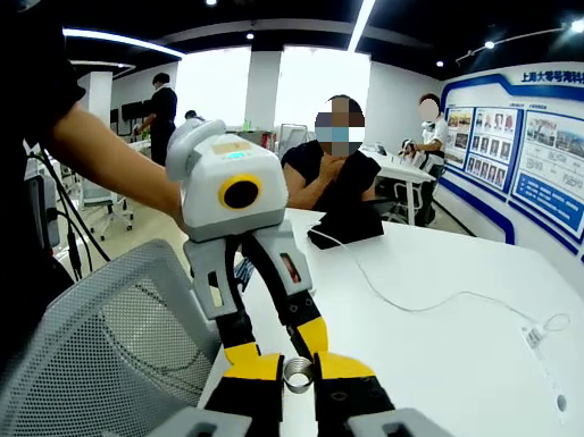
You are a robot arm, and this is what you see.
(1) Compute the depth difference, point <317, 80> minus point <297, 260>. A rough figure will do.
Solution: 12 feet.
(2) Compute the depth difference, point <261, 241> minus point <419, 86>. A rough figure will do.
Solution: -11 feet.
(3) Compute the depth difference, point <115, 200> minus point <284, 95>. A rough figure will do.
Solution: -8 feet.
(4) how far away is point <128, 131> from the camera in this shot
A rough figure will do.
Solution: 13 feet.
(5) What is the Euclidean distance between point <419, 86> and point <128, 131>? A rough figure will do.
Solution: 19 feet.
